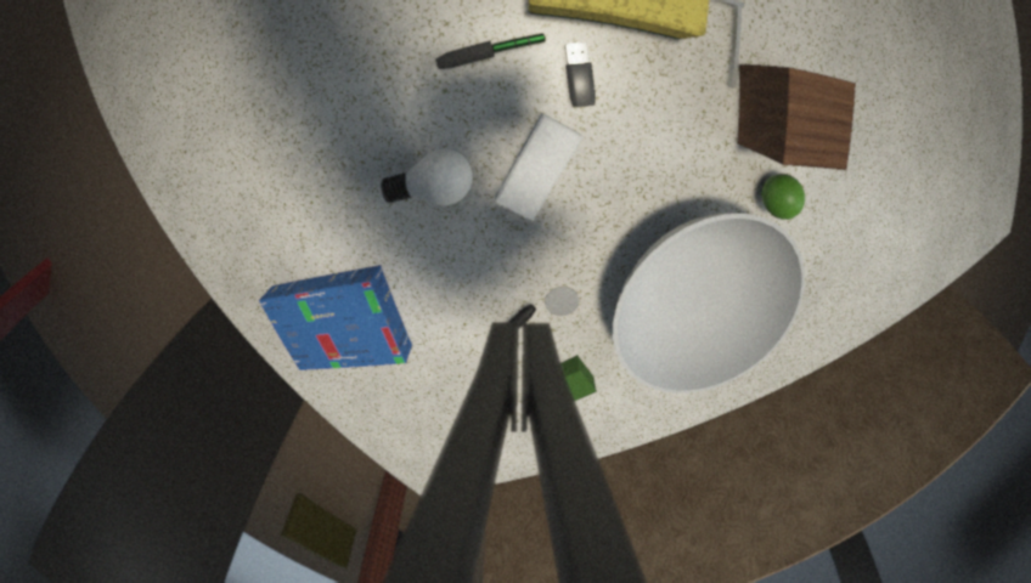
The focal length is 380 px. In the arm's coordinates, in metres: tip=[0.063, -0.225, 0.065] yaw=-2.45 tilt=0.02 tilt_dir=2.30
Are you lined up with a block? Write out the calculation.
Block: at (537, 167)
Going straight down, the gripper lands at: (522, 184)
Gap right in the image ≈ 0.009 m
Gap up in the image ≈ 0.011 m
Image right, in the arm's axes = (cos(yaw), sin(yaw)) = (cos(-2.45), sin(-2.45)) = (-0.770, -0.638)
Image up, in the arm's axes = (-sin(yaw), cos(yaw)) = (0.638, -0.770)
Move = gap right × image right + gap up × image up = 0.009 × (-0.770, -0.638) + 0.011 × (0.638, -0.770) = (0.000, -0.014) m
Target = tip + move = (0.063, -0.225) + (0.000, -0.014) = (0.063, -0.239) m
Length of the move = √(0.000² + (-0.014)²) = 0.014 m
Lined up (within 0.02 m)? 0.014 < 0.02, so yes
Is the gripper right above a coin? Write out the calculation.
Coin: at (562, 300)
Going straight down, the gripper lands at: (522, 184)
Gap right in the image ≈ 0.030 m
Gap up in the image ≈ -0.091 m
Image right, in the arm's axes = (cos(yaw), sin(yaw)) = (cos(-2.45), sin(-2.45)) = (-0.770, -0.638)
Image up, in the arm's axes = (-sin(yaw), cos(yaw)) = (0.638, -0.770)
Move = gap right × image right + gap up × image up = 0.030 × (-0.770, -0.638) + (-0.091) × (0.638, -0.770) = (-0.081, 0.051) m
Target = tip + move = (0.063, -0.225) + (-0.081, 0.051) = (-0.018, -0.174) m
Length of the move = √((-0.081)² + 0.051²) = 0.096 m
Lined up (within 0.02 m)? 0.096 ≥ 0.02, so no
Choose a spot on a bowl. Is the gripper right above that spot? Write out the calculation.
Bowl: at (708, 303)
Going straight down, the gripper lands at: (522, 184)
Gap right in the image ≈ 0.147 m
Gap up in the image ≈ -0.091 m
Image right, in the arm's axes = (cos(yaw), sin(yaw)) = (cos(-2.45), sin(-2.45)) = (-0.770, -0.638)
Image up, in the arm's axes = (-sin(yaw), cos(yaw)) = (0.638, -0.770)
Move = gap right × image right + gap up × image up = 0.147 × (-0.770, -0.638) + (-0.091) × (0.638, -0.770) = (-0.171, -0.024) m
Target = tip + move = (0.063, -0.225) + (-0.171, -0.024) = (-0.108, -0.249) m
Length of the move = √((-0.171)² + (-0.024)²) = 0.173 m
Lined up (within 0.02 m)? 0.173 ≥ 0.02, so no
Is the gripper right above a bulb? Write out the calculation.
Bulb: at (431, 180)
Going straight down, the gripper lands at: (522, 184)
Gap right in the image ≈ -0.050 m
Gap up in the image ≈ 0.007 m
Image right, in the arm's axes = (cos(yaw), sin(yaw)) = (cos(-2.45), sin(-2.45)) = (-0.770, -0.638)
Image up, in the arm's axes = (-sin(yaw), cos(yaw)) = (0.638, -0.770)
Move = gap right × image right + gap up × image up = -0.050 × (-0.770, -0.638) + 0.007 × (0.638, -0.770) = (0.043, 0.027) m
Target = tip + move = (0.063, -0.225) + (0.043, 0.027) = (0.106, -0.198) m
Length of the move = √(0.043² + 0.027²) = 0.051 m
Lined up (within 0.02 m)? 0.051 ≥ 0.02, so no
